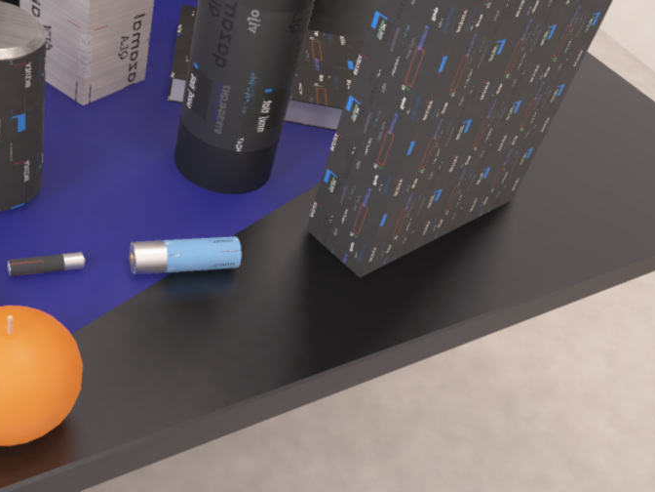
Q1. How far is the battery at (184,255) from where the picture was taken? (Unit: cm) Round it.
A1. Around 53 centimetres

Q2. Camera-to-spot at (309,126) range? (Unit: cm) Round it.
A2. Around 72 centimetres

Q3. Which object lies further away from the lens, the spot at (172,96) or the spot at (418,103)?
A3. The spot at (172,96)

